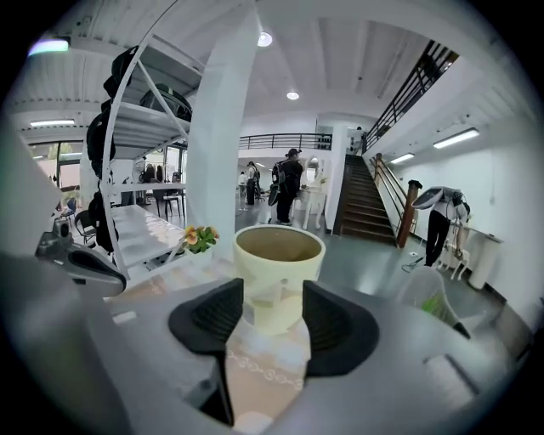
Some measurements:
At which pixel can you see any container, and how far away, in m?
=> (278,285), 0.17 metres
